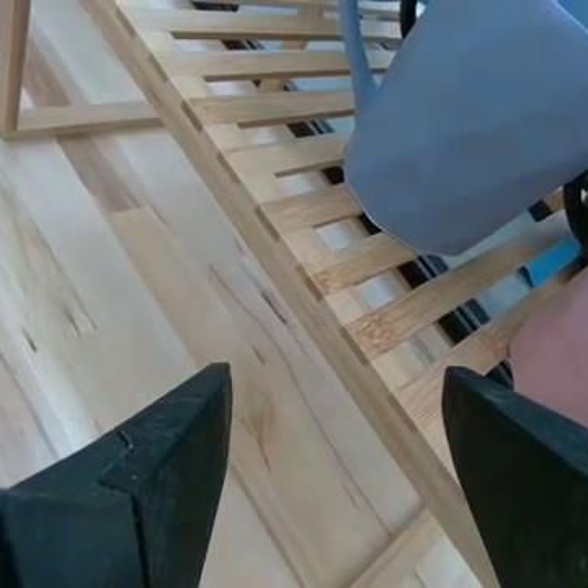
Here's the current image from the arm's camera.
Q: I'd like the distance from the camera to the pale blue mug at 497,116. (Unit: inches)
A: ~6.8 in
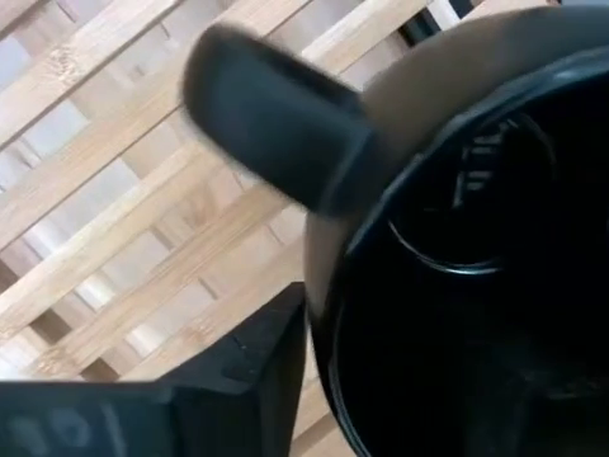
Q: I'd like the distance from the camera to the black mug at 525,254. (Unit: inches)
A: ~5.4 in
